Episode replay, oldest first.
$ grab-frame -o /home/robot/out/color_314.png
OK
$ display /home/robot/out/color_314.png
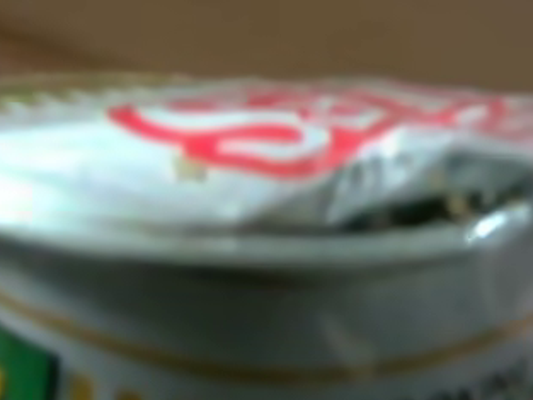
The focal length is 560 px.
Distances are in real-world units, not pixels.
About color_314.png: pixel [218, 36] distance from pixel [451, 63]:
26 centimetres
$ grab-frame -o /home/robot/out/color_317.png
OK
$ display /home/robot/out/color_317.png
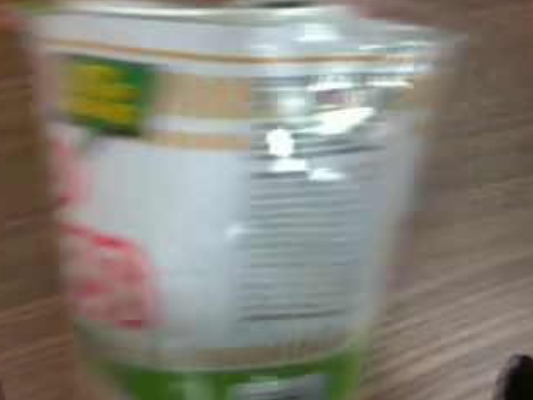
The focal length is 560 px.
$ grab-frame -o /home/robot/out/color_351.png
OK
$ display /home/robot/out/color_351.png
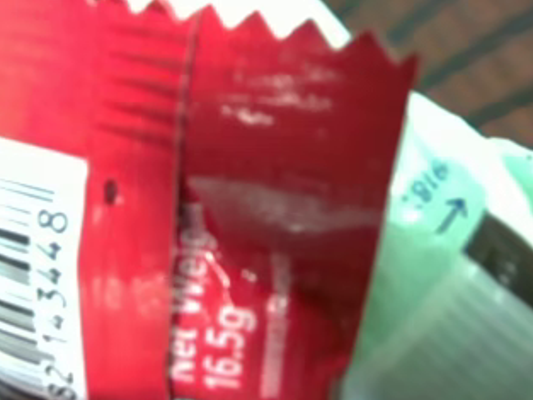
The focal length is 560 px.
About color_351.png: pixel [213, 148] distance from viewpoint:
6 centimetres
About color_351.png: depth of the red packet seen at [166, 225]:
7 centimetres
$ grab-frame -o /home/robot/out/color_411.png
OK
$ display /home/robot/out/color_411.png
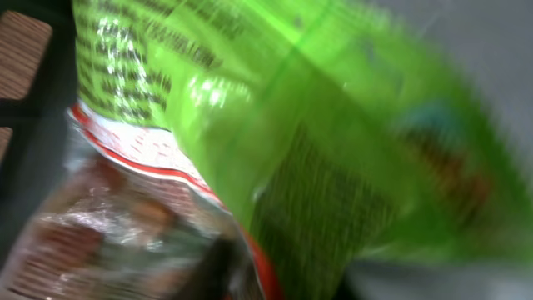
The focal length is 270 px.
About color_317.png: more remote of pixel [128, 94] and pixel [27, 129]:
pixel [27, 129]
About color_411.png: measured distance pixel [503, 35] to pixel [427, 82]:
4 centimetres
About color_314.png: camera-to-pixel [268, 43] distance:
61 centimetres
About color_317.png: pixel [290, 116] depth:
9 centimetres
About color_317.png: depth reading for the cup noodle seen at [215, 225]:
9 centimetres
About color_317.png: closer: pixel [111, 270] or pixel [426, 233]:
pixel [111, 270]
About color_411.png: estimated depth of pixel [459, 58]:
11 centimetres
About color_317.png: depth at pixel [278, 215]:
9 centimetres
